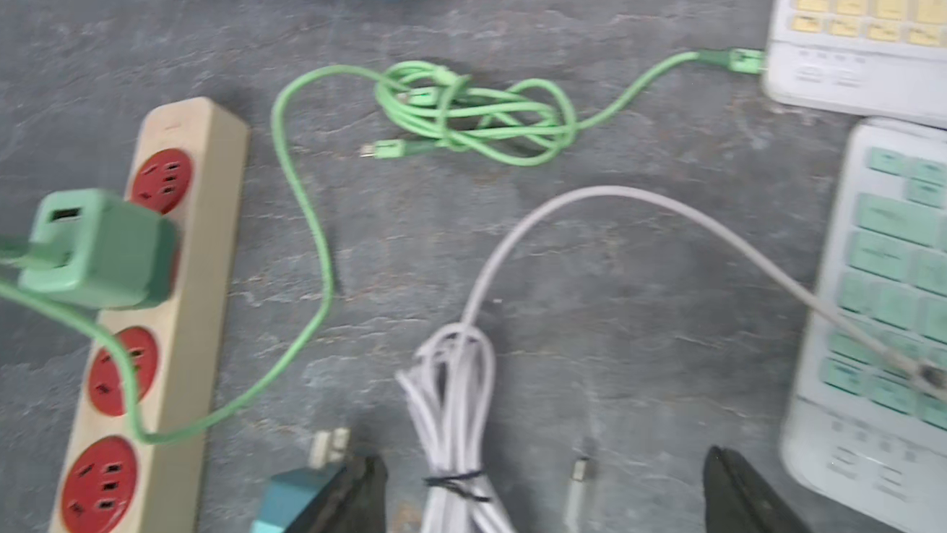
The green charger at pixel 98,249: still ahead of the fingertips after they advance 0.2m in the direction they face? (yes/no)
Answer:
No.
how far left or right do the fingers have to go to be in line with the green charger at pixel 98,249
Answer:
Left by 0.18m.
